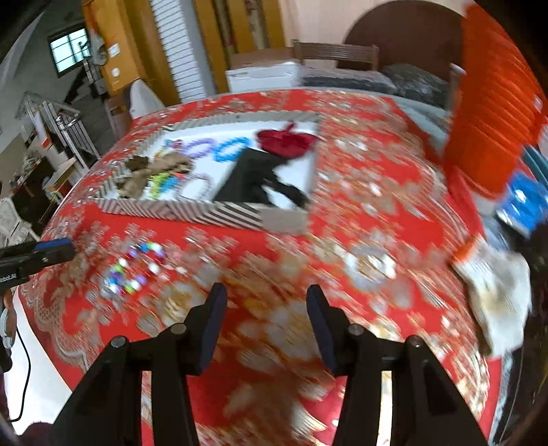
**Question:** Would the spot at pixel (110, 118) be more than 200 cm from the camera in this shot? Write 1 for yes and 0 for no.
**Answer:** 0

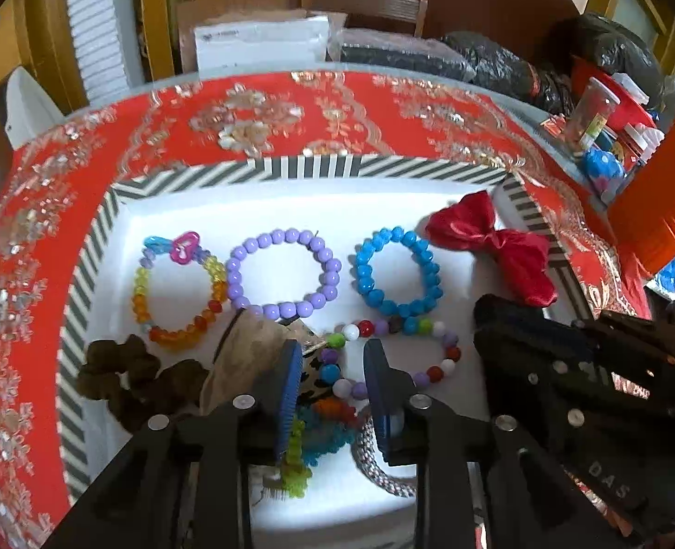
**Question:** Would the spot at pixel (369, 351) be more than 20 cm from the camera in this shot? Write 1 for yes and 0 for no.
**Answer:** 0

